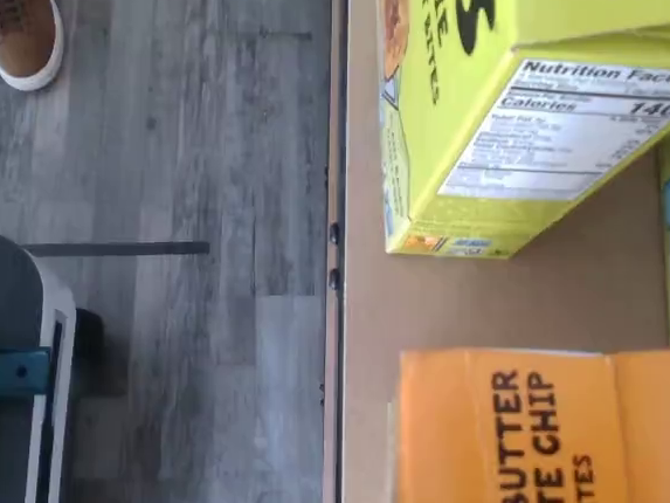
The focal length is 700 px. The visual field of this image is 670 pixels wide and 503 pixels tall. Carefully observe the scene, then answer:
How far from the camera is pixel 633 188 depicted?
0.28 metres

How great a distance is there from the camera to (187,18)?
1127 mm

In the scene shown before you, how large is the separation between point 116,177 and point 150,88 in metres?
0.15

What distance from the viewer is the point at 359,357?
26.5 cm

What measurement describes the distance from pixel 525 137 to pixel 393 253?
0.369 ft

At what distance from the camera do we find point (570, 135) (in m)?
0.17

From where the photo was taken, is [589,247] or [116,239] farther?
[116,239]

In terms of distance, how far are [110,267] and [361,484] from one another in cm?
83.1

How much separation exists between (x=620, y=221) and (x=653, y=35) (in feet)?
0.52

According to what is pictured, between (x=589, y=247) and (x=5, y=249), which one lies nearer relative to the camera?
(x=589, y=247)

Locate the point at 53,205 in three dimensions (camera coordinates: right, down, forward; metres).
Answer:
(-0.413, -0.067, 1.038)

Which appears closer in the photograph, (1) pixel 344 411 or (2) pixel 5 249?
(1) pixel 344 411

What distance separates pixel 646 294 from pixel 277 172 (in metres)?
0.82

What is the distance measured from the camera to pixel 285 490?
928 mm

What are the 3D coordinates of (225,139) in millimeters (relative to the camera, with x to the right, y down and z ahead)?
(-166, -169, 1069)

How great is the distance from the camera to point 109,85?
1.09 metres

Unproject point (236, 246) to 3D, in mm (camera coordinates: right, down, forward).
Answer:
(-143, -8, 1022)

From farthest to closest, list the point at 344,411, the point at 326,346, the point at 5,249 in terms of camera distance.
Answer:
the point at 326,346 > the point at 5,249 > the point at 344,411

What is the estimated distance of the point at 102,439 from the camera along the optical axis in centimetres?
94.5

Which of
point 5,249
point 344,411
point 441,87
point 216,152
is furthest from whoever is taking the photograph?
point 216,152

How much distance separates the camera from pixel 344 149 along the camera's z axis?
0.30 m

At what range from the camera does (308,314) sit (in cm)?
99.6

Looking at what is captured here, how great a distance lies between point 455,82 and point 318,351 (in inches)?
32.71
